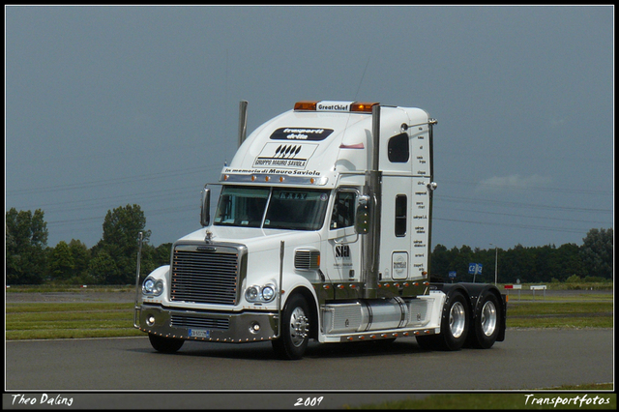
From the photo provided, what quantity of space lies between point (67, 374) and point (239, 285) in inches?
139

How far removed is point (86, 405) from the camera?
390 inches

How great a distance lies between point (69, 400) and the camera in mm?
10289

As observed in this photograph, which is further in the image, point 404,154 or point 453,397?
point 404,154

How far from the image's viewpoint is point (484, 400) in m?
10.9

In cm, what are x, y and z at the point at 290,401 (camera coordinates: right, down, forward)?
(-21, 214, 1048)

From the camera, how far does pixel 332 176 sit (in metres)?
17.5

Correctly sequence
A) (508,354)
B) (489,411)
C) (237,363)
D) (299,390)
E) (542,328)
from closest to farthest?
(489,411), (299,390), (237,363), (508,354), (542,328)

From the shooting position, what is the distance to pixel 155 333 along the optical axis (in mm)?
16422

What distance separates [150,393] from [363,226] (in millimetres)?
7086

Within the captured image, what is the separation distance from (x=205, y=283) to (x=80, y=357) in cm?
239

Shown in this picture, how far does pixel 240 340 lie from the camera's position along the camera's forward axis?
1566 cm

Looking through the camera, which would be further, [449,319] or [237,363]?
[449,319]

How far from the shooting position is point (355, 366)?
1570 cm

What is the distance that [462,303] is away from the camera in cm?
2053

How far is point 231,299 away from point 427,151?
6076mm

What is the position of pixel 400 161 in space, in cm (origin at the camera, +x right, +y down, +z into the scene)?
(182, -89, 1908)

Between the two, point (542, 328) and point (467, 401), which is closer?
point (467, 401)

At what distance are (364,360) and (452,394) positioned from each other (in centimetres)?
545

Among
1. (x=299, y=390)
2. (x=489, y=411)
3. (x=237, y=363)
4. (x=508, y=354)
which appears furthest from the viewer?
(x=508, y=354)

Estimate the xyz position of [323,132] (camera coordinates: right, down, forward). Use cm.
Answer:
(27, -141, 1828)

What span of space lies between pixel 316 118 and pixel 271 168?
1760 millimetres

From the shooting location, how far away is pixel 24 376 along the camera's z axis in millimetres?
12961
